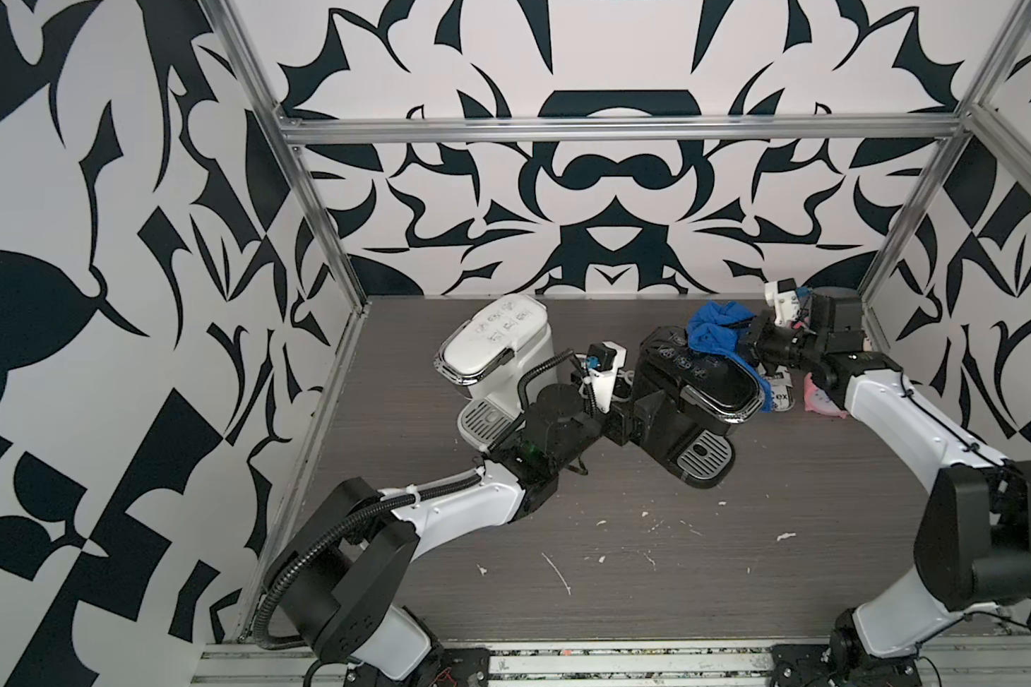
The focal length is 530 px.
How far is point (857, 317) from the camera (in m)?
0.691
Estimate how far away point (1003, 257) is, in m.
0.864
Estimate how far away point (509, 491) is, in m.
0.603
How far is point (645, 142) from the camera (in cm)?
98.1
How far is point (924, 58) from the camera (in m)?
0.869
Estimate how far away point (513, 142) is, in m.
0.979
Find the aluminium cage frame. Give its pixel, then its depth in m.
(962, 126), 0.920 m
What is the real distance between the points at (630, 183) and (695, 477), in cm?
57.0
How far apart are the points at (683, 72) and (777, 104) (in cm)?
18.1
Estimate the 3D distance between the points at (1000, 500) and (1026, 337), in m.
0.456
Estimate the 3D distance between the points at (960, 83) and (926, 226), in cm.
26.1
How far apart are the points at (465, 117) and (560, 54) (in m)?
0.199
